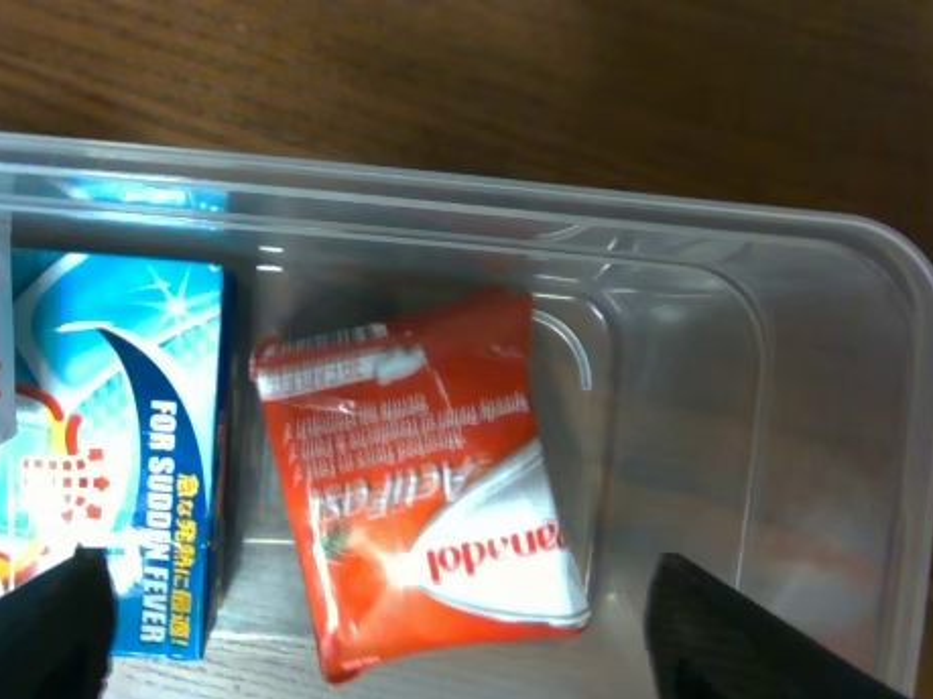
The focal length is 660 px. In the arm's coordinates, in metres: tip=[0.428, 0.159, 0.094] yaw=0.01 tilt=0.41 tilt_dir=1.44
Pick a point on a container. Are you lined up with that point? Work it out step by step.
Container: at (740, 368)
Spot straight below the gripper: (364, 505)
Offset right in the image ≈ 0.119 m
Offset up in the image ≈ 0.032 m
Image right, in the arm's axes = (cos(yaw), sin(yaw)) = (cos(0.01), sin(0.01)) = (1.000, 0.010)
Image up, in the arm's axes = (-sin(yaw), cos(yaw)) = (-0.010, 1.000)
Move = offset right × image right + offset up × image up = 0.119 × (1.000, 0.010) + 0.032 × (-0.010, 1.000) = (0.119, 0.033) m
Goal = tip + move = (0.428, 0.159) + (0.119, 0.033) = (0.547, 0.192) m
Length of the move = √(0.119² + 0.033²) = 0.123 m
Lined up (within 0.02 m)? 0.123 ≥ 0.02, so no
